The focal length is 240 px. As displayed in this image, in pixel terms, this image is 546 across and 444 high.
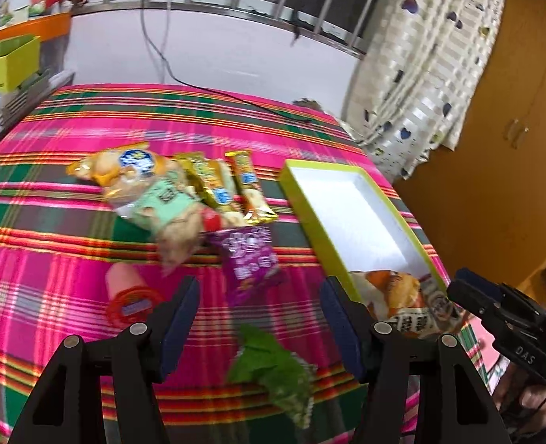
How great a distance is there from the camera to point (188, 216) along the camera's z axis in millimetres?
185

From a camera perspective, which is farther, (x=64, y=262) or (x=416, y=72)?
(x=416, y=72)

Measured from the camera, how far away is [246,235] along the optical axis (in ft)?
0.635

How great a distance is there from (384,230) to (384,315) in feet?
0.564

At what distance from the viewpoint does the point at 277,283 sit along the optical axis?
0.224 meters

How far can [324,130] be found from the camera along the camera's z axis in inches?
21.37

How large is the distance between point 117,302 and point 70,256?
0.304 ft

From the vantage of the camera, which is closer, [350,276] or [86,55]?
[350,276]

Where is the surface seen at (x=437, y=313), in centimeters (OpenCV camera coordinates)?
(19.2, 10.5, 21.9)

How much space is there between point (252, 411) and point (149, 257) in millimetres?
156

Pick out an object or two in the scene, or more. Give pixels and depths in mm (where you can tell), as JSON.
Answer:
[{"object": "purple packet", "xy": [250, 261], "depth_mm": 190}, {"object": "green packet", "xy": [275, 372], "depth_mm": 135}, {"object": "wooden wardrobe", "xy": [504, 143]}, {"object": "green-rimmed white box", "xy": [291, 182], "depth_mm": 297}, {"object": "orange snack bag", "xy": [390, 297], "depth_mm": 196}]

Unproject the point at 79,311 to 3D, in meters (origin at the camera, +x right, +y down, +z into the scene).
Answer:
(-0.153, 0.073, 0.138)

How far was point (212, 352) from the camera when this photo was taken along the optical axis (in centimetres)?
16.2

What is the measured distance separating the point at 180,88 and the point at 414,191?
41.26 inches

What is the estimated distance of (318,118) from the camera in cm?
59.7

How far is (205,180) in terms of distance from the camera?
0.235 meters

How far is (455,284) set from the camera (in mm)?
154
